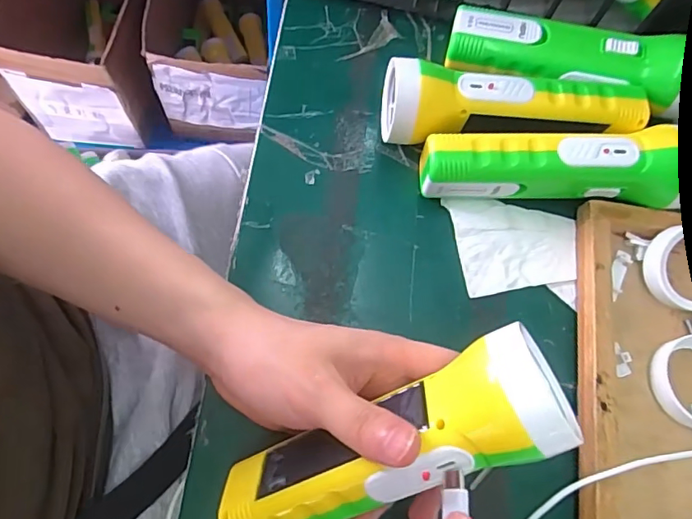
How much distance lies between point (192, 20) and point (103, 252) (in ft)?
3.429

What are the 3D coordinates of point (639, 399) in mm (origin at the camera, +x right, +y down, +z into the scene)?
(174, 83, 302)

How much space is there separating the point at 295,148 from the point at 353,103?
5.4 centimetres

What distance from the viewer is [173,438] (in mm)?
337

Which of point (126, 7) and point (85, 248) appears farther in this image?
point (126, 7)

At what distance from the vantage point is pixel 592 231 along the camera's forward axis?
31.8 cm

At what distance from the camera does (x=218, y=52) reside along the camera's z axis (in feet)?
3.447

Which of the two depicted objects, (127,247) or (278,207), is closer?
(127,247)

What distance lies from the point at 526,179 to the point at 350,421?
0.618 ft

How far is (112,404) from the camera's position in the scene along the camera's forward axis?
1.208ft

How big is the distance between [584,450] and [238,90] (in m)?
0.840

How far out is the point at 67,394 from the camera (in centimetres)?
32.2

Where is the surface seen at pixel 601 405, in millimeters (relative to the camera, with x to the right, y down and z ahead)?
(141, 81, 282)

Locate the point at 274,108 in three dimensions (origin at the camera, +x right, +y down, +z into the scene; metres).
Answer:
(-0.050, -0.105, 0.356)

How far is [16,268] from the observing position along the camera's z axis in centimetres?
27.8

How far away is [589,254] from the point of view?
315 mm

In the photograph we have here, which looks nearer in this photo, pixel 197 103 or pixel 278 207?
pixel 278 207

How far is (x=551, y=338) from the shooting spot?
31.7 cm

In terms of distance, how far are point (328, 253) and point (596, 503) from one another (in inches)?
7.97

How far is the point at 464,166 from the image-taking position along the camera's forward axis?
304mm

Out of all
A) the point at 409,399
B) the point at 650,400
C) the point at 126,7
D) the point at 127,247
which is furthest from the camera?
the point at 126,7

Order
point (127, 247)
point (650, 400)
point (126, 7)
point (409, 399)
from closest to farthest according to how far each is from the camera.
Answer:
point (409, 399)
point (127, 247)
point (650, 400)
point (126, 7)

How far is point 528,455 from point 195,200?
368 mm
